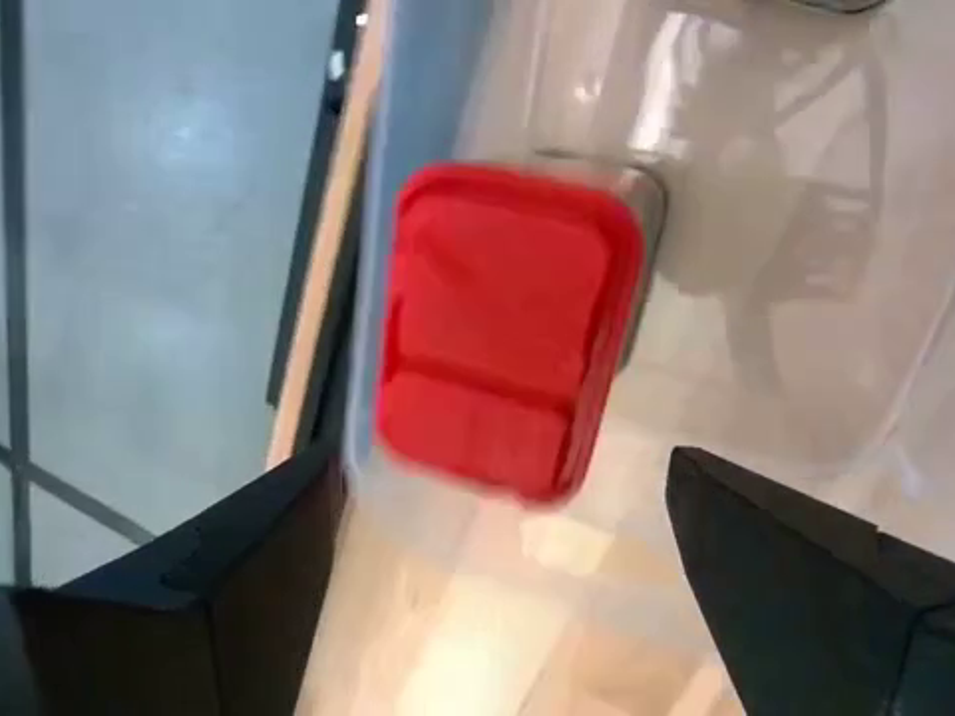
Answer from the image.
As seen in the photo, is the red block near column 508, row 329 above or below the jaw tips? above
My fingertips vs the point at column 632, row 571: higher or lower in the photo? higher
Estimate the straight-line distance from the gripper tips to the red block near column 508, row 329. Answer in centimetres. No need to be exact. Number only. 3
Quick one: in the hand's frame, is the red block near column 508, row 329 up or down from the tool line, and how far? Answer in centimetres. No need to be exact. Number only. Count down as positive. -2
